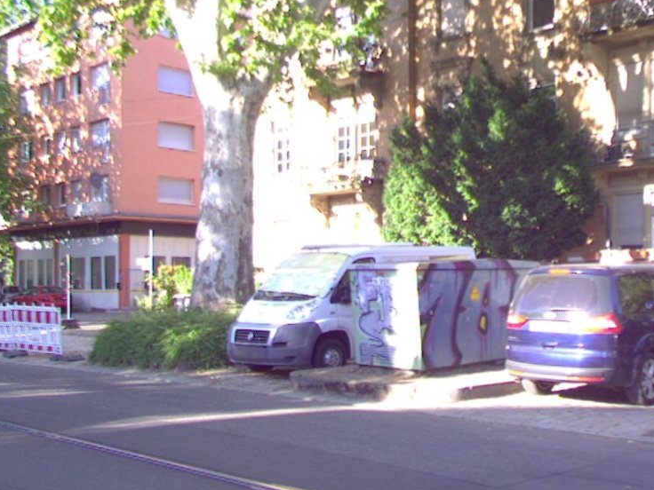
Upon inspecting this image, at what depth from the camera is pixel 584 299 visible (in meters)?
10.3

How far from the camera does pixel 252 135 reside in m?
19.0

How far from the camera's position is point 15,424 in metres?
10.7

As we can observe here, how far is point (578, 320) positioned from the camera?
33.5ft

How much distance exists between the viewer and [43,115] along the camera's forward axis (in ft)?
172

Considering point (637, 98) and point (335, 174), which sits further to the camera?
point (335, 174)

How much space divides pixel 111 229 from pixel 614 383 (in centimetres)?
3884

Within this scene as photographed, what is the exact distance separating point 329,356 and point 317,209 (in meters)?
18.5

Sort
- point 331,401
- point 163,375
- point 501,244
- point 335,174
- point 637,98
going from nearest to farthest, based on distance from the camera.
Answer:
point 331,401
point 163,375
point 501,244
point 637,98
point 335,174

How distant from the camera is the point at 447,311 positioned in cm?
1258

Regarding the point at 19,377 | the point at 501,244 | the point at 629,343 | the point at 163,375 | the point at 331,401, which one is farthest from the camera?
the point at 501,244

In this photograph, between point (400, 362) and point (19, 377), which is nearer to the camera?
point (400, 362)

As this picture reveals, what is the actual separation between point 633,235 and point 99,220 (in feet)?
101

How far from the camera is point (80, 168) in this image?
161 feet

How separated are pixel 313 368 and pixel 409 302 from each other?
292 centimetres

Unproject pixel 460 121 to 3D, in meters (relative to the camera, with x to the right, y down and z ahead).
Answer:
(3.65, -3.27, 23.87)

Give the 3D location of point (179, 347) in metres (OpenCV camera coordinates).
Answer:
(-2.54, 1.76, 16.08)

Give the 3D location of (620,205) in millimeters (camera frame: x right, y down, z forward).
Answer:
(8323, -1105, 24284)

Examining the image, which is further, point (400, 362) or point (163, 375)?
point (163, 375)

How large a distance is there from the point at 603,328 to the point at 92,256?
41020mm

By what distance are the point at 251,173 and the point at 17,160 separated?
120ft

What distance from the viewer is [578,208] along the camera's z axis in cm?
2271

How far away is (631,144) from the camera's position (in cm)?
2387
